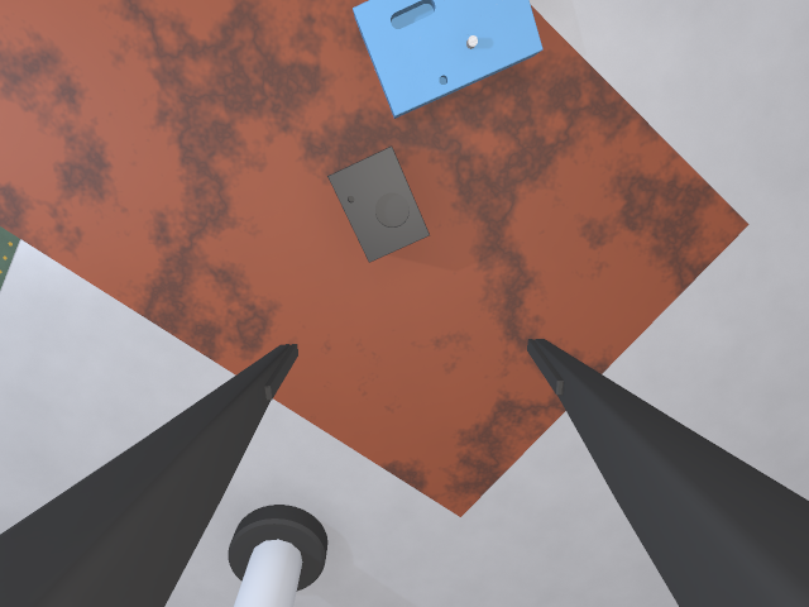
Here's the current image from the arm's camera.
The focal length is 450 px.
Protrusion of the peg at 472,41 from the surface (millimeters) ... 7 millimetres
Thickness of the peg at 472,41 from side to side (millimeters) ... 6 millimetres
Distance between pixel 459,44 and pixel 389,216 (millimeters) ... 120 millimetres
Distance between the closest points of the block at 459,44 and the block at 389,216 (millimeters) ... 20 millimetres
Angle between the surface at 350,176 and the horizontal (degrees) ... 0°
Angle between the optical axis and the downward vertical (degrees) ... 18°
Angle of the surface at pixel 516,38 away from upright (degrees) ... 90°
